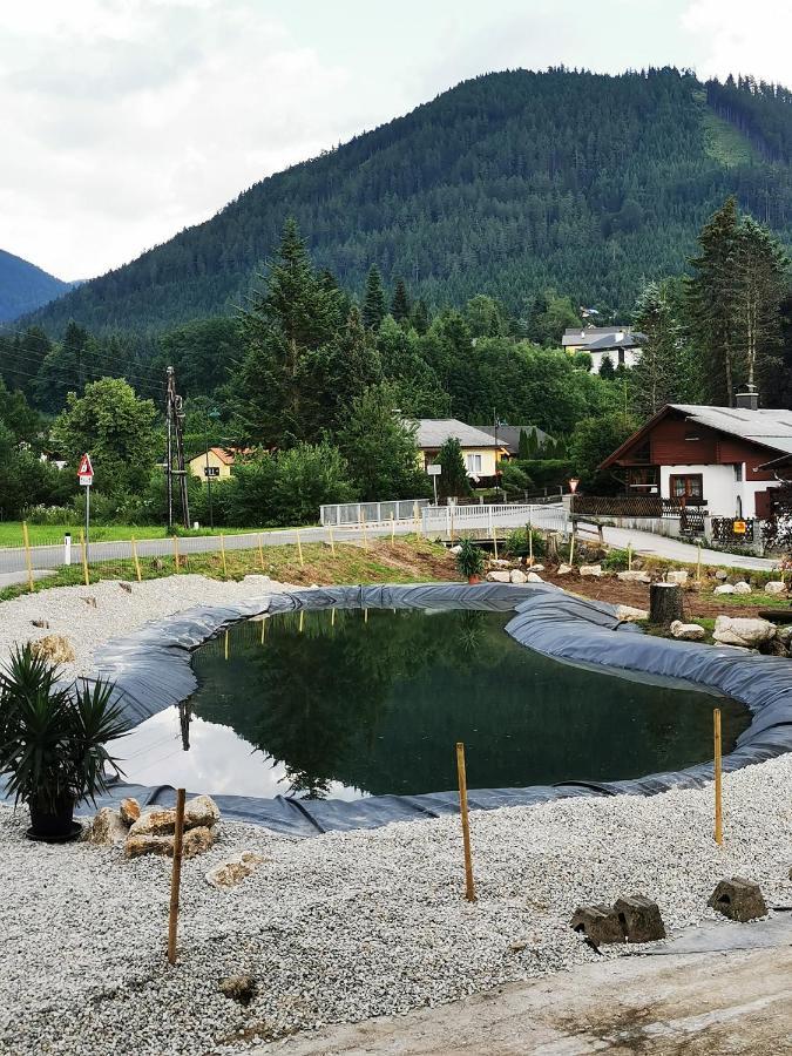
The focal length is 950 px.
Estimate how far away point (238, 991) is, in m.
6.766
